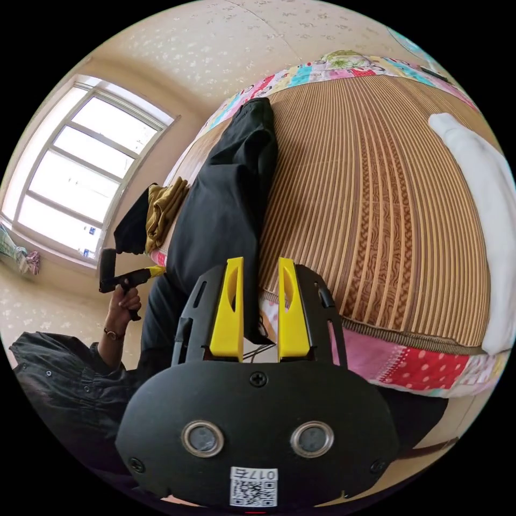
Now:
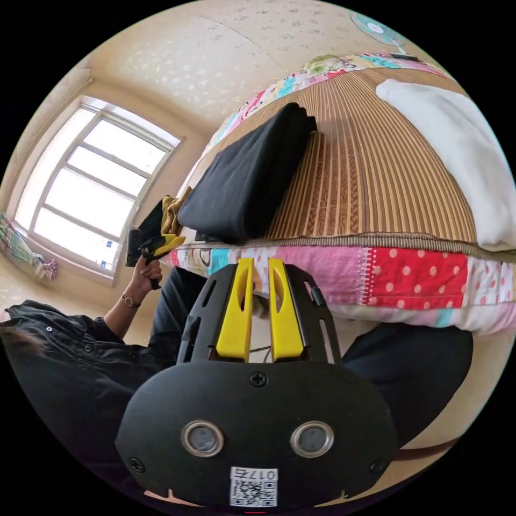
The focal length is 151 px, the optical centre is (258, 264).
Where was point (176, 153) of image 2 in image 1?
[168, 132]
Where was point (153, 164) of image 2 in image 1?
[142, 143]
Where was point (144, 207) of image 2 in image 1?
[130, 191]
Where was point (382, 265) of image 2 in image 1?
[408, 362]
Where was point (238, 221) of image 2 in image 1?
moved
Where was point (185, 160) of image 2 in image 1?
[177, 141]
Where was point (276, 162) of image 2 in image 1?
moved
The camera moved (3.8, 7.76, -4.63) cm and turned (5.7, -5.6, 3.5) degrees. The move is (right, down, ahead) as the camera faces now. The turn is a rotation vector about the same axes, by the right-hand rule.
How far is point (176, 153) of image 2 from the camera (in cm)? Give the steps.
Same point in image 1: (168, 132)
Lens distortion: too large to triangulate
Depth by eye ~ 129.3 cm
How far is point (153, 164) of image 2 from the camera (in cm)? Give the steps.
Same point in image 1: (142, 143)
Lens distortion: too large to triangulate
Depth by eye ~ 128.4 cm
